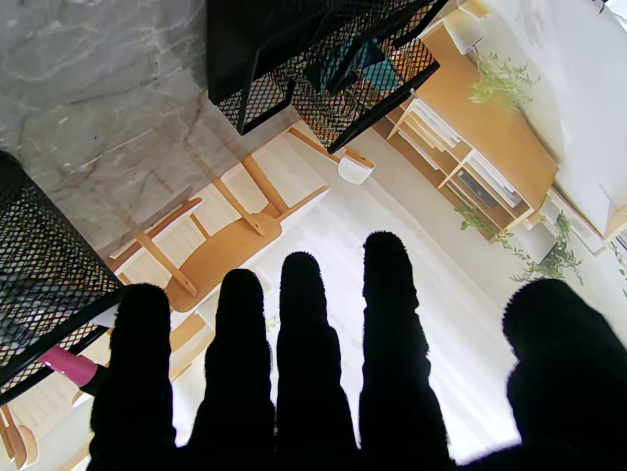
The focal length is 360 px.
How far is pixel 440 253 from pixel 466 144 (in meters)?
0.199

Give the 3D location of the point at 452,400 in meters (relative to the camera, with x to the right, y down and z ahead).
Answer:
(0.180, 0.212, 0.452)

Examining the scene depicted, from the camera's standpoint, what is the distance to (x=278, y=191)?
0.513 m

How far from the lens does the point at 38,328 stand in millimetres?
159

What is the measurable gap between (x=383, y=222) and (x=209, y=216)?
0.245 metres

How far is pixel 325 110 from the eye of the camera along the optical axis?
0.862ft

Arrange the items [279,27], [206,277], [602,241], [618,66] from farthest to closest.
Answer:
1. [618,66]
2. [602,241]
3. [206,277]
4. [279,27]

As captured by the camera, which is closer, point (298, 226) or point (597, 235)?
point (298, 226)

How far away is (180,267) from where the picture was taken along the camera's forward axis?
0.469 m

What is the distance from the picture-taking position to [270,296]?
1.513 ft

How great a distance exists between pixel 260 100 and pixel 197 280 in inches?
11.01

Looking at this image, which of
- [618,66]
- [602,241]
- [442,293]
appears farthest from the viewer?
[618,66]

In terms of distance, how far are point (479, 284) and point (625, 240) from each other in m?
0.373

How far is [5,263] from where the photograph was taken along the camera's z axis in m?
0.171

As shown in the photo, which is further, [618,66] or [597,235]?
[618,66]

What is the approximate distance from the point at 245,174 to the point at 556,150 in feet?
1.859

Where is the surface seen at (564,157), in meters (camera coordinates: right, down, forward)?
(0.466, -0.143, 0.648)

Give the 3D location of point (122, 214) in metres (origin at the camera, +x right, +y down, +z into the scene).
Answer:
(-0.196, -0.021, 0.371)

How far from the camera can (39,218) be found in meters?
0.183

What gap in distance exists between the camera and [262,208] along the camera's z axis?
0.502 metres

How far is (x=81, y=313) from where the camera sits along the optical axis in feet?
0.514

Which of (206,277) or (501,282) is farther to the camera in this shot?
(501,282)

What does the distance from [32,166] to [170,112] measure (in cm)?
9.5
